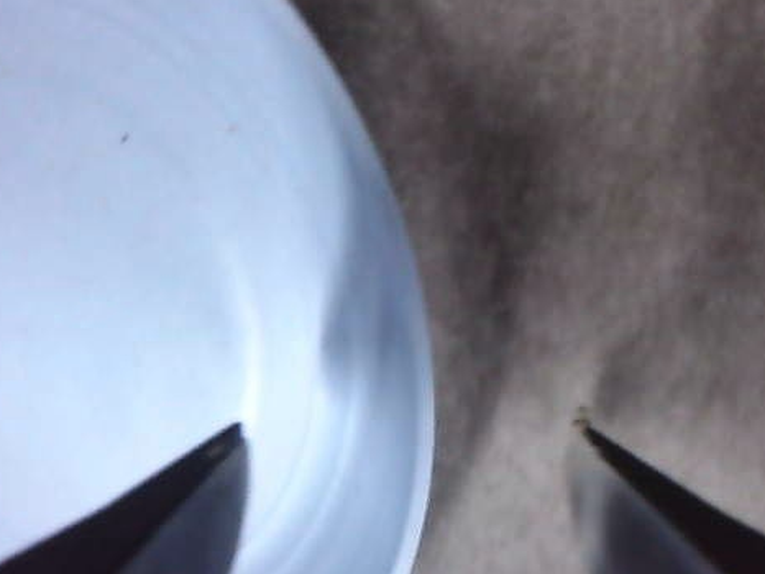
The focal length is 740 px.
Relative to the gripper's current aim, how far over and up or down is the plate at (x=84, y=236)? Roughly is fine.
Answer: left: 68 mm, up: 28 mm
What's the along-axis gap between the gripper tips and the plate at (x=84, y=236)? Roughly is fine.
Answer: 36 mm
